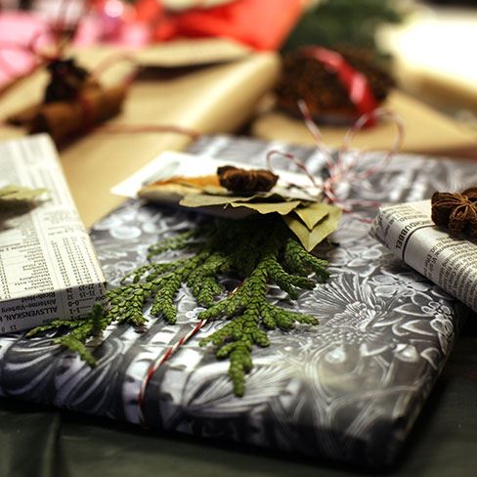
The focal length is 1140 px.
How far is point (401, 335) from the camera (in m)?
0.482
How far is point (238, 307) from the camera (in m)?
0.499
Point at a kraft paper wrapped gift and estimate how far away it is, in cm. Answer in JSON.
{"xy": [148, 104], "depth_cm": 70.4}
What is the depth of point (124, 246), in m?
0.552
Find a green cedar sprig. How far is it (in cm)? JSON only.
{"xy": [200, 276], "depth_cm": 51.7}
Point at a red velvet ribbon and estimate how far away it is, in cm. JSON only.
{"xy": [347, 80], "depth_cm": 69.7}
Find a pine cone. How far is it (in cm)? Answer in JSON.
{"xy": [327, 83], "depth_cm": 69.9}
